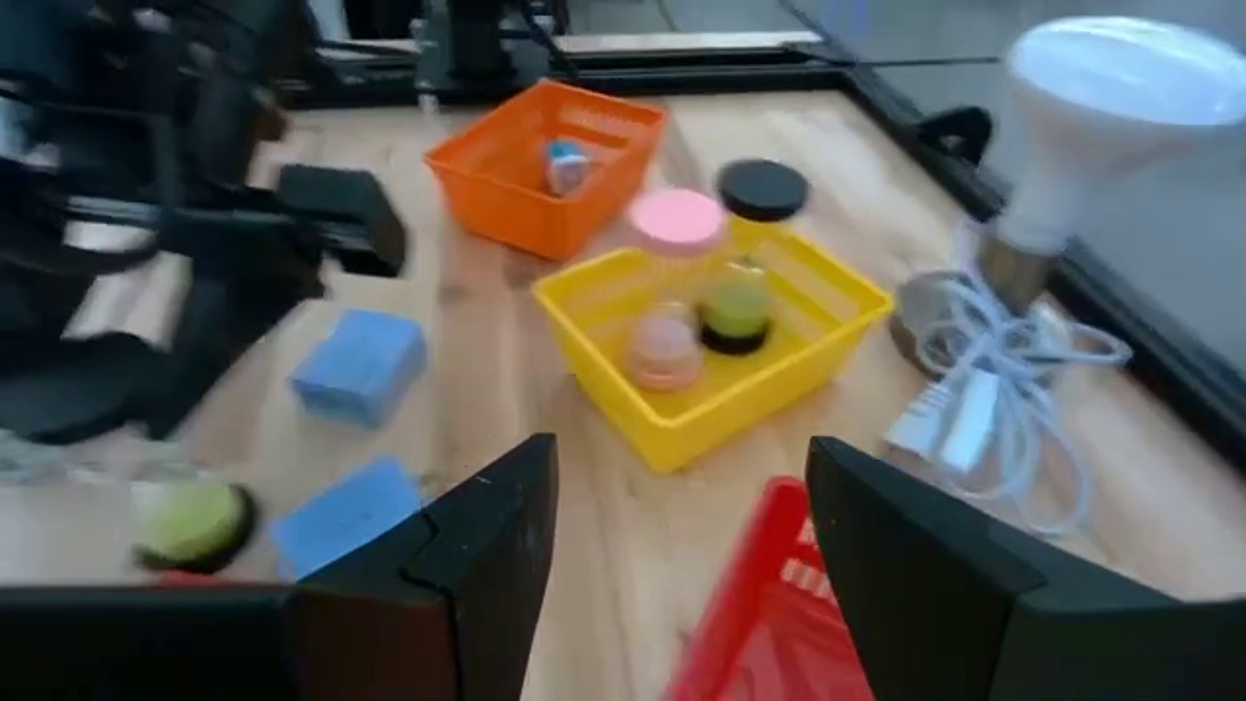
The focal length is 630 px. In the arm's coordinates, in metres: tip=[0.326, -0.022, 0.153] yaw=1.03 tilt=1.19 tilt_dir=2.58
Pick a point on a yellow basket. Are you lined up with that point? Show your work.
Yellow basket: pixel (594, 295)
Spot straight below the gripper: below the image
Offset right in the image ≈ -0.022 m
Offset up in the image ≈ 0.203 m
Image right, in the arm's axes = (cos(yaw), sin(yaw)) = (cos(1.03), sin(1.03)) = (0.515, 0.857)
Image up, in the arm's axes = (-sin(yaw), cos(yaw)) = (-0.857, 0.515)
Move = offset right × image right + offset up × image up = -0.022 × (0.515, 0.857) + 0.203 × (-0.857, 0.515) = (-0.185, 0.086) m
New position = tip + move = (0.326, -0.022) + (-0.185, 0.086) = (0.141, 0.064) m
Distance to move = √((-0.185)² + 0.086²) = 0.204 m
Lined up (within 0.02 m)? 0.204 ≥ 0.02, so no
